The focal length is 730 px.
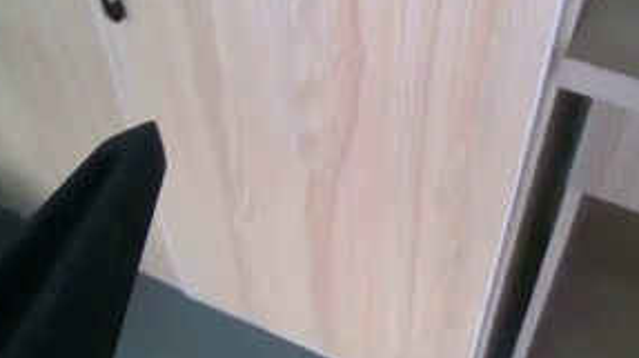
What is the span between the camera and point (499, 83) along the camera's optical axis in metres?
0.55

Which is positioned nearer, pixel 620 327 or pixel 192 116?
pixel 192 116

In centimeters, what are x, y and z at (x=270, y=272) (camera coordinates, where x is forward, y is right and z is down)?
(94.7, -6.2, 12.1)

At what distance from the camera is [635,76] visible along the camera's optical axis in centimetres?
49.0

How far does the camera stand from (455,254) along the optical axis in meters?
0.72

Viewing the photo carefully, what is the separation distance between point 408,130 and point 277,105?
0.14m

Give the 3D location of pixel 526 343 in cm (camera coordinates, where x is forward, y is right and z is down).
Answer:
(81.9, 23.4, 18.8)

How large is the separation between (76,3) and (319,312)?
18.49 inches

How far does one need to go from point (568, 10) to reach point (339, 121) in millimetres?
245

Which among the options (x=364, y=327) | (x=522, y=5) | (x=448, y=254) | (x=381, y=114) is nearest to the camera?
(x=522, y=5)

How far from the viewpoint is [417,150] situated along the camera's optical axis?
645 millimetres

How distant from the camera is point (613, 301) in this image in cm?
97.9

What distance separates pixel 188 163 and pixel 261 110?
178mm

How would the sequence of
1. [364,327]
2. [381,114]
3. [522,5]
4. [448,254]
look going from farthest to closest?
[364,327], [448,254], [381,114], [522,5]

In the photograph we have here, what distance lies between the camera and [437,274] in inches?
30.04

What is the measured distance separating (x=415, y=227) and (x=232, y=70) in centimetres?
23.4

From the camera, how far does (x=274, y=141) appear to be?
74.5 centimetres

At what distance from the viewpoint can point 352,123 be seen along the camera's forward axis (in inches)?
26.19

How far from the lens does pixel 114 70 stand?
806 mm

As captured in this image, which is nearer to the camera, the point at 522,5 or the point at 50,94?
the point at 522,5

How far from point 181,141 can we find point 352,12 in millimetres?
329

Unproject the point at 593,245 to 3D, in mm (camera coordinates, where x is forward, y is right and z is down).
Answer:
(1031, 393, 98)
